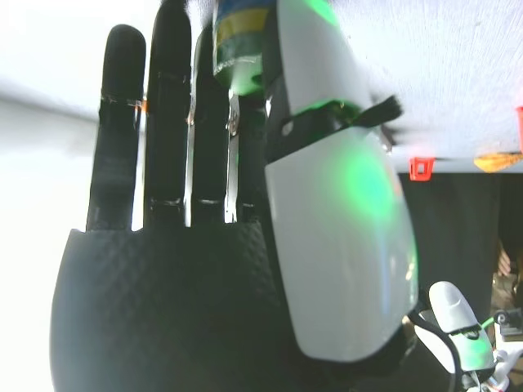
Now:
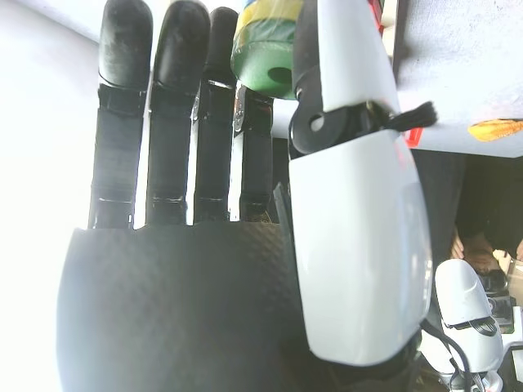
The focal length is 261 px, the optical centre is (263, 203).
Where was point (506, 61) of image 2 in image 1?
[469, 127]
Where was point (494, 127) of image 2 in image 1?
[494, 160]
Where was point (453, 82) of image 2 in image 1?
[439, 138]
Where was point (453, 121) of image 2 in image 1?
[459, 154]
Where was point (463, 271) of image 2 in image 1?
[448, 290]
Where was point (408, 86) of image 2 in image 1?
[405, 142]
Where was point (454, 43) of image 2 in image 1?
[423, 123]
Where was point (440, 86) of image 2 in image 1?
[431, 141]
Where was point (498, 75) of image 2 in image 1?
[470, 133]
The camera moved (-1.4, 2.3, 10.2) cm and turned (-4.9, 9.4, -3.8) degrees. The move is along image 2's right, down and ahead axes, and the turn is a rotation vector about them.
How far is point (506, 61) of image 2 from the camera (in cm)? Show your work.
Match in image 1: (469, 127)
Lens distortion: too large to triangulate
Depth by eye ≈ 20.2 cm
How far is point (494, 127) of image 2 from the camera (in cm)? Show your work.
Match in image 1: (494, 160)
Lens distortion: too large to triangulate
Depth by eye ≈ 33.1 cm
